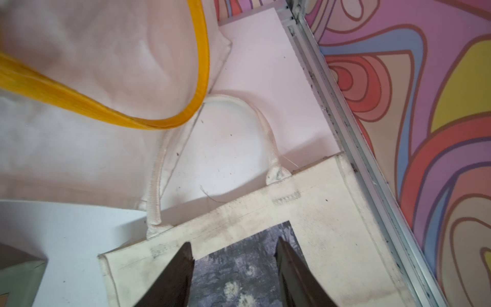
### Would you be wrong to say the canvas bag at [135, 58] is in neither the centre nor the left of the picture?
yes

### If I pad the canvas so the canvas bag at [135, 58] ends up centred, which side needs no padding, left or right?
right

